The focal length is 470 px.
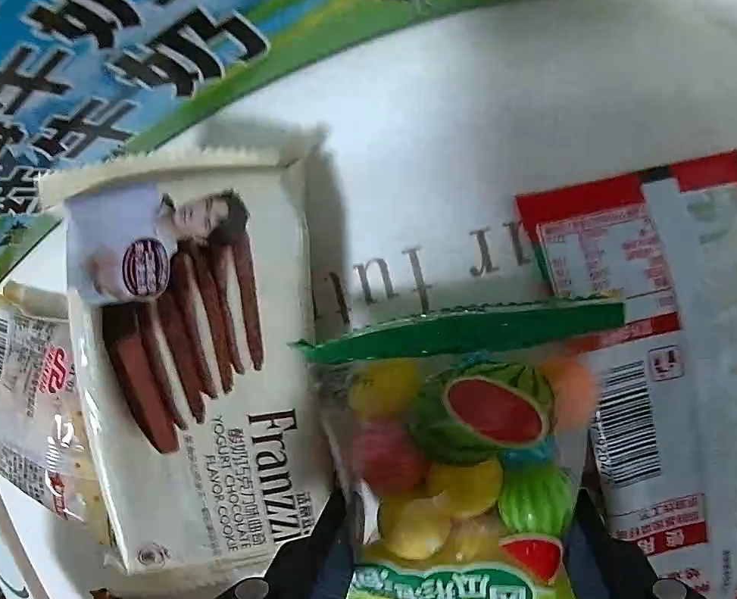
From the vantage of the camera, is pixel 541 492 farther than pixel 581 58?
No

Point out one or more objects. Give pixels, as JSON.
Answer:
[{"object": "white Franzzi cookie pack", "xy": [197, 359]}]

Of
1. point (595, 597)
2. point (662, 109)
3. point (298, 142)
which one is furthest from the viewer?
point (298, 142)

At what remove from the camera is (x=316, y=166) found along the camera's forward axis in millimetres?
152

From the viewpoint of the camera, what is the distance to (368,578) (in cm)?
9.1

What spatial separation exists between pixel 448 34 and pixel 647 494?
0.532ft

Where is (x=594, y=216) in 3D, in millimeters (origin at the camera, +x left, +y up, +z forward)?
(-64, 26, 123)

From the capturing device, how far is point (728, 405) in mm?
110

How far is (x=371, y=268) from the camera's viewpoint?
0.484 ft

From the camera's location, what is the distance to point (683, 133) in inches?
4.40

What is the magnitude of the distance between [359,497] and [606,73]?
137 mm

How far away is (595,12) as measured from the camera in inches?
4.63

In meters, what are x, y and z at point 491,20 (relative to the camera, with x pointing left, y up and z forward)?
(-0.034, 0.093, 0.129)

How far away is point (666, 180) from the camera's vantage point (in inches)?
4.53

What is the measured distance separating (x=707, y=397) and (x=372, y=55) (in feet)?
0.505

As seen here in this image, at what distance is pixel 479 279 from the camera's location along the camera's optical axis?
136 mm

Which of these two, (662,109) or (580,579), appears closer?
(580,579)

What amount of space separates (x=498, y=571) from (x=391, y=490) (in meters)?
0.029
